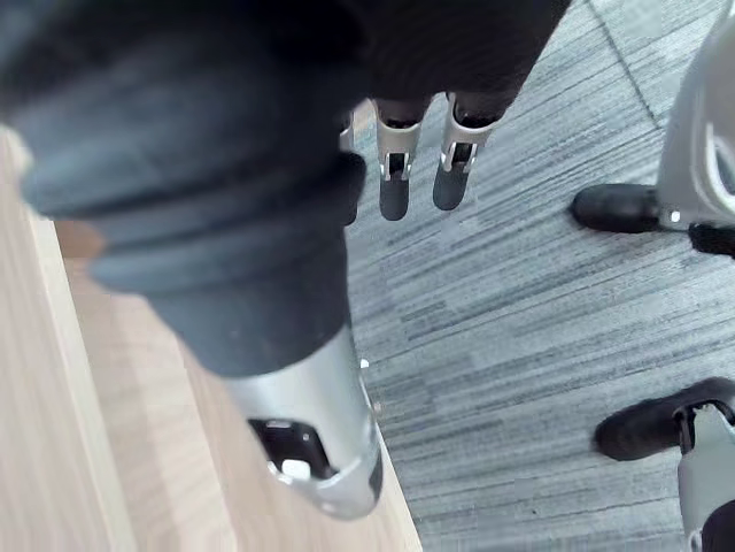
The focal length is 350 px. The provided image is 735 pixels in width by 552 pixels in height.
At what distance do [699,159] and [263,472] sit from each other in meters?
0.735

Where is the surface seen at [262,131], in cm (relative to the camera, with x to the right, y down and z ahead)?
(-1.1, -1.8, 4.0)

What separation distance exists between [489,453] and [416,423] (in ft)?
0.418

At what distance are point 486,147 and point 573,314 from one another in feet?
0.979

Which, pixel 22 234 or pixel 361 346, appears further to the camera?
pixel 361 346

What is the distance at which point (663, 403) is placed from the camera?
0.481 m

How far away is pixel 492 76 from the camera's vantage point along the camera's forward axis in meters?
0.075

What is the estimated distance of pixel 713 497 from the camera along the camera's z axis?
30.7cm

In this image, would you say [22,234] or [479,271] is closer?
[22,234]

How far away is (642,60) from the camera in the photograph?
494 mm

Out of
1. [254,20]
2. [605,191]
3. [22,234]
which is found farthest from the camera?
[605,191]

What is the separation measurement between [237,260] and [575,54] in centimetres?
69.2

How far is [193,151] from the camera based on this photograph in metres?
0.038

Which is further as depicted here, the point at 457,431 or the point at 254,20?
the point at 457,431

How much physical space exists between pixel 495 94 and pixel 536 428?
58.0 cm

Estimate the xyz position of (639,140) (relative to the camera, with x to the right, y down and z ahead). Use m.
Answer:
(0.405, -0.213, 0.496)

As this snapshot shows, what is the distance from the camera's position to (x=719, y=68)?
0.606ft

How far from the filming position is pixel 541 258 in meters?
0.547

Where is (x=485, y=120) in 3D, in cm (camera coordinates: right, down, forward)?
(5.2, -6.8, 14.1)

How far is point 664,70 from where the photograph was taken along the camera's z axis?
19.03 inches

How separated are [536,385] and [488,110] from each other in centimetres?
53.2

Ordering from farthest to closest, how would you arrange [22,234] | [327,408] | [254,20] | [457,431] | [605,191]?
[457,431] → [605,191] → [22,234] → [327,408] → [254,20]

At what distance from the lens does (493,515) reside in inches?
22.72
